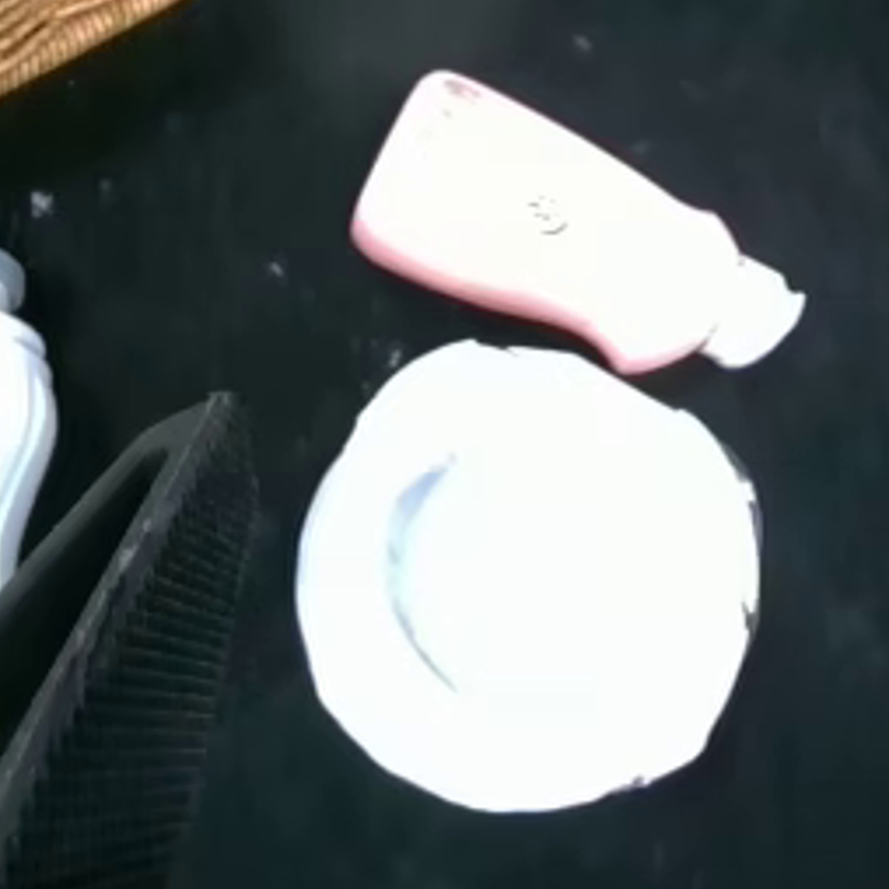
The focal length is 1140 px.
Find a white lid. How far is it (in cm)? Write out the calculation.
Position in the image: (530, 617)
Endpoints: (320, 483), (731, 688)
Size in the image = √((731 − 320)² + (688 − 483)²) = 459 px
Actual size ≈ 9.8 cm
Depth = focal length × actual size / size in the image = 1140 × 9.8 / 459 = 24.3 cm
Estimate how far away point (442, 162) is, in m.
0.271
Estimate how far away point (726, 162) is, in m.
0.336
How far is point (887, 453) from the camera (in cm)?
31.8
